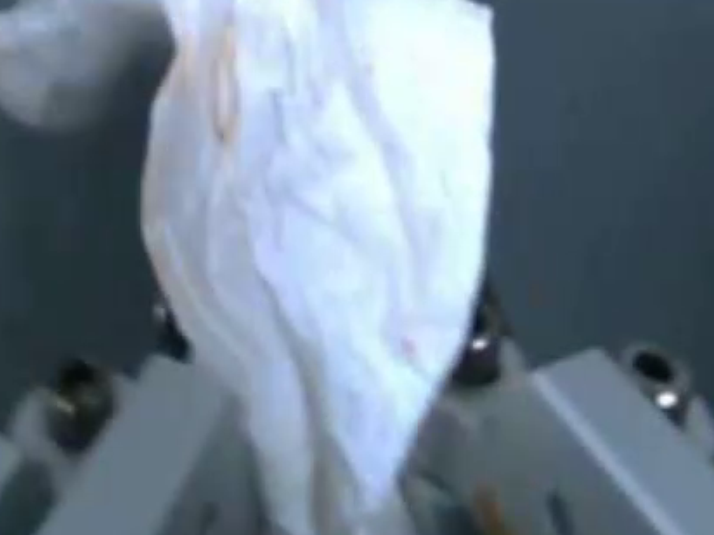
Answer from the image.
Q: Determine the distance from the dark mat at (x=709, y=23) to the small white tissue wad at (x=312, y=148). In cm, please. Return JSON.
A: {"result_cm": 10.1}
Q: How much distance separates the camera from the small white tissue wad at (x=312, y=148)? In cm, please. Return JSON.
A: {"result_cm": 9.5}
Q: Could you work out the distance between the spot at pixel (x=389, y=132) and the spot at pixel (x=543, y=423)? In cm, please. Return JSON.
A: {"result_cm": 2.8}
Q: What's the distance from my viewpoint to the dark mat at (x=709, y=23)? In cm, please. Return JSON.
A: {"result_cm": 16.5}
